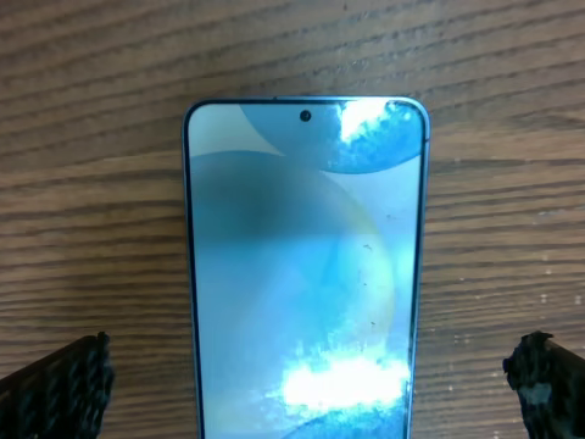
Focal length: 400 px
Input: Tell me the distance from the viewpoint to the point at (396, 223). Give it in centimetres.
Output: Roughly 12.7 centimetres.
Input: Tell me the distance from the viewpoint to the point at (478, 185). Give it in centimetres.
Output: Estimated at 13.3 centimetres.
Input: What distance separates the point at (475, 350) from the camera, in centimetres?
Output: Roughly 14.5 centimetres from the viewpoint.
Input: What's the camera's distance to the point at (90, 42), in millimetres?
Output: Somewhere near 123 millimetres.
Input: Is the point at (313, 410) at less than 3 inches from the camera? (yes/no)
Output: No
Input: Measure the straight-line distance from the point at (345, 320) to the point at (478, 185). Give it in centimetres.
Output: approx 6.4 centimetres
